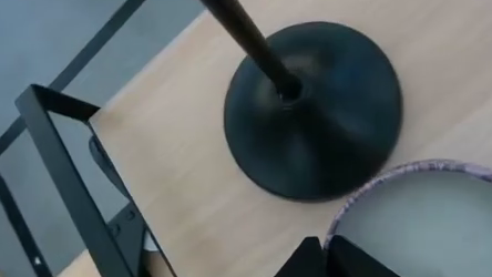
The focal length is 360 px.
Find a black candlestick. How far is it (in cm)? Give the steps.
Location: (314, 99)
Opposite edges: (225, 99), (386, 59)
Apparent size = √((386 − 225)² + (99 − 59)²) = 166 px
Actual size ≈ 5.9 cm
Distance from the camera = focal length × actual size ÷ apparent size = 360 × 5.9 ÷ 166 = 12.8 cm
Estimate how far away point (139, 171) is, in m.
0.146
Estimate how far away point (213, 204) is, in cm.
13.5
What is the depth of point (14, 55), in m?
1.611
